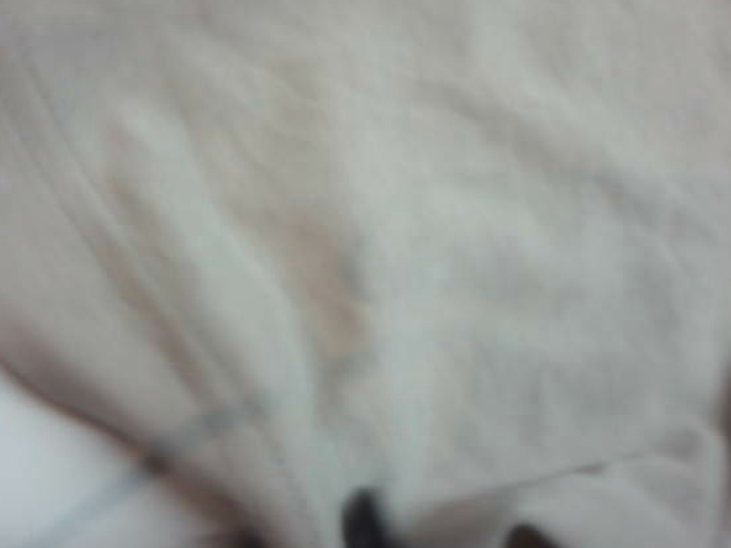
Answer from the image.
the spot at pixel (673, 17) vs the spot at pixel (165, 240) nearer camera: The spot at pixel (165, 240).
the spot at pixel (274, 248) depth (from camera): 11.4cm.
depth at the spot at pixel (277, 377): 11.2cm.
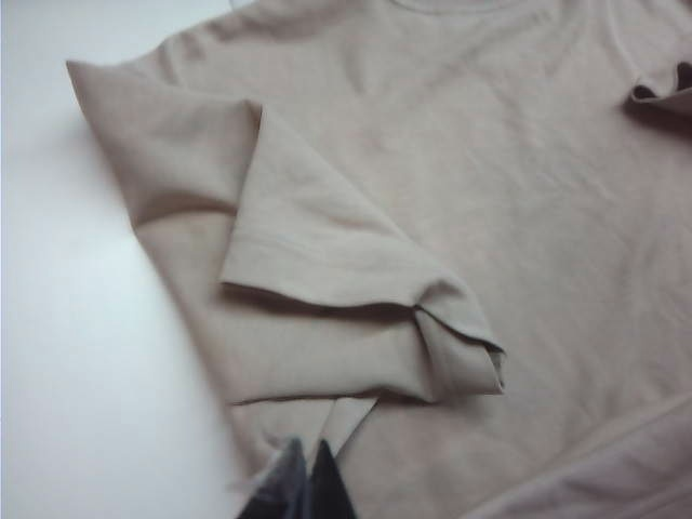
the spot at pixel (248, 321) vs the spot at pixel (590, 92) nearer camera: The spot at pixel (248, 321).
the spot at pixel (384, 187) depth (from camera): 27.1cm.
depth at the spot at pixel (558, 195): 29.7cm.
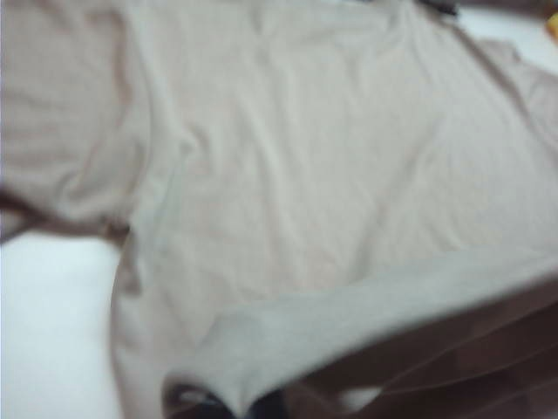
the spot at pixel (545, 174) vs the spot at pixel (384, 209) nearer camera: The spot at pixel (384, 209).
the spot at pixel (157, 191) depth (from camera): 23.9cm.
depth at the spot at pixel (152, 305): 22.2cm.
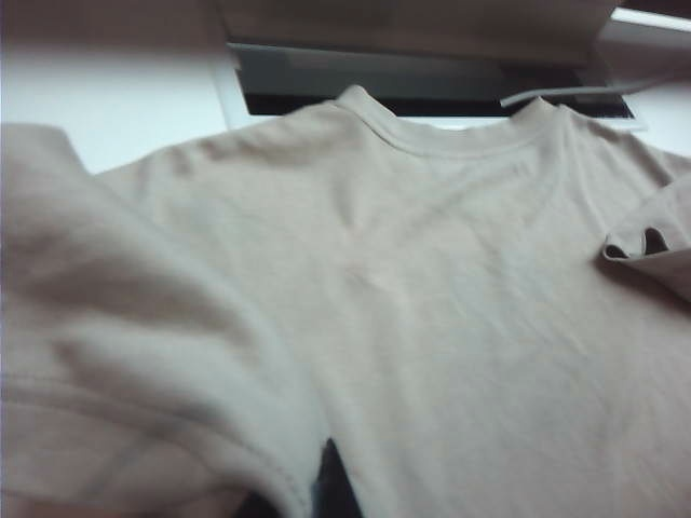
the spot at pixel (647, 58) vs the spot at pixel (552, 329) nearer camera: The spot at pixel (552, 329).
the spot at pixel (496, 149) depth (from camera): 35.5cm.
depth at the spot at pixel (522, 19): 42.1cm.
